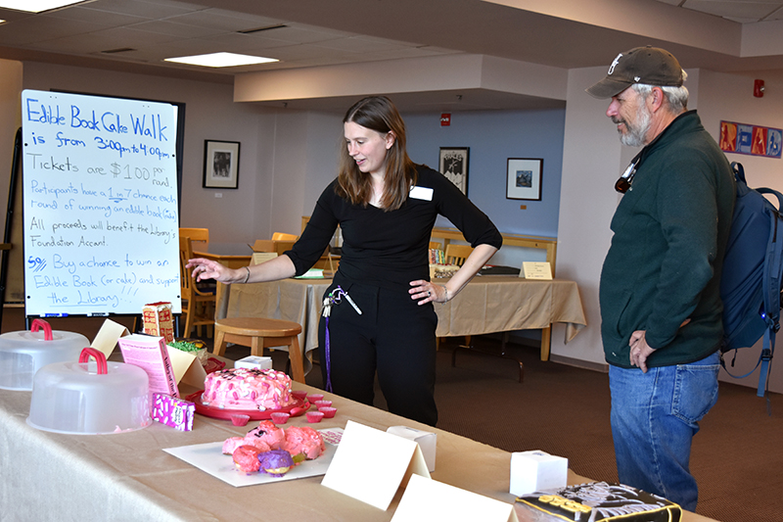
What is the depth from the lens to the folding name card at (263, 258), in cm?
502.0
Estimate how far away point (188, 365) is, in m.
1.83
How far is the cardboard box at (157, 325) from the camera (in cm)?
191.5
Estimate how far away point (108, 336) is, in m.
1.95
